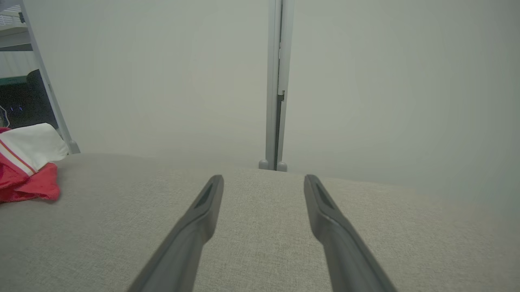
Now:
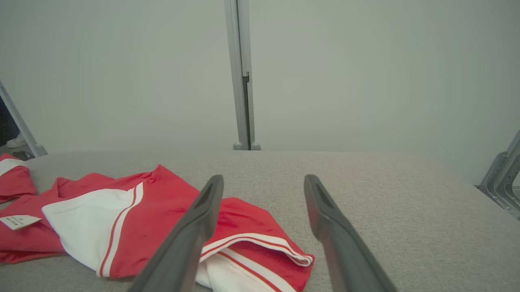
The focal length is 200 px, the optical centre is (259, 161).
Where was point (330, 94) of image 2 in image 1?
[368, 120]
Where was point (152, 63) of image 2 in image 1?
[191, 75]
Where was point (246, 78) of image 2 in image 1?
[281, 96]
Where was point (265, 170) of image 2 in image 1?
[300, 197]
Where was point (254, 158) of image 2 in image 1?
[287, 181]
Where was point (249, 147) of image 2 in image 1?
[275, 167]
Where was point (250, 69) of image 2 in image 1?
[286, 88]
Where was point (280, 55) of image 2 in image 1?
[318, 76]
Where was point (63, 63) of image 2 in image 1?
[108, 68]
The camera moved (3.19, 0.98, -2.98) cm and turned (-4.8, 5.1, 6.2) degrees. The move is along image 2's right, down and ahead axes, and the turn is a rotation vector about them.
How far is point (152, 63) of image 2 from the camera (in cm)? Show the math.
Match in image 1: (191, 75)
Lens distortion: small
Corrected for the turn = (191, 75) rotated by (4.8, -5.1, -6.2) degrees = (157, 60)
Shift in x = 157 - 152 = 5 px, too small to triangulate
Estimated depth ≈ 68.7 cm
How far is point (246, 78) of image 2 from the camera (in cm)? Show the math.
Match in image 1: (281, 96)
Lens distortion: small
Corrected for the turn = (281, 96) rotated by (4.8, -5.1, -6.2) degrees = (255, 76)
Shift in x = 255 - 246 = 9 px, too small to triangulate
Estimated depth ≈ 69.2 cm
